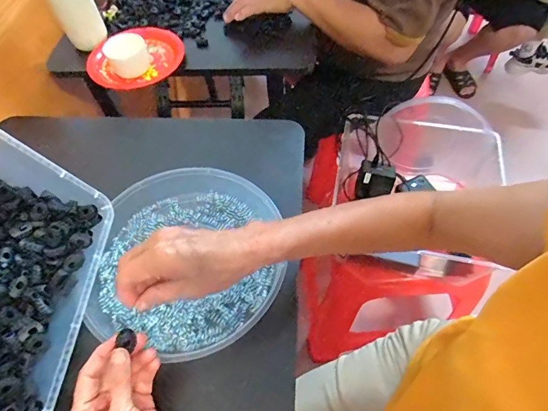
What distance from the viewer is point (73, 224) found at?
41.6cm

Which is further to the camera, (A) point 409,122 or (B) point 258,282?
(A) point 409,122

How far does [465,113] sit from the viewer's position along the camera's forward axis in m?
0.71

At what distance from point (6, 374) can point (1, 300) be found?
2.96 inches

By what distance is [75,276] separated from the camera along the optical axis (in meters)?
0.41

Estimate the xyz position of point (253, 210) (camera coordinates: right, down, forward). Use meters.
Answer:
(-0.027, 0.006, 0.483)

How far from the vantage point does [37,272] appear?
40.2 cm

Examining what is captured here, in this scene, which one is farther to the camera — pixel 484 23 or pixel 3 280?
pixel 484 23

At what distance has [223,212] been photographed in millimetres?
487

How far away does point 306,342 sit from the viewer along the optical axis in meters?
1.05

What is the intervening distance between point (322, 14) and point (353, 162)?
434 mm

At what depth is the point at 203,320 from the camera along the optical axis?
40.9cm

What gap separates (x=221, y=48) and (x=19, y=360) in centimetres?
61.0

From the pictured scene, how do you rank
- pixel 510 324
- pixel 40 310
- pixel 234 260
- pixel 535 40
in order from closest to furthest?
pixel 510 324 → pixel 234 260 → pixel 40 310 → pixel 535 40

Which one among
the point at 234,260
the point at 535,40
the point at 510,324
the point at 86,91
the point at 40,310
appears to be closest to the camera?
the point at 510,324

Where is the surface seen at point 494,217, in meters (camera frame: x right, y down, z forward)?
(0.194, 0.011, 0.327)

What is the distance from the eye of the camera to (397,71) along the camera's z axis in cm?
87.0

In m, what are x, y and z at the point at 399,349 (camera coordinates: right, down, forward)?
(0.182, 0.208, 0.539)

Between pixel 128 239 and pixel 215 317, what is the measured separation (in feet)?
0.51

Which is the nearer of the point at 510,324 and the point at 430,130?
the point at 510,324

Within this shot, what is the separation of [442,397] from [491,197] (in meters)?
0.18

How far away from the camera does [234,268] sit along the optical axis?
317 millimetres

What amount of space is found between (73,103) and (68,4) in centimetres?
18.5
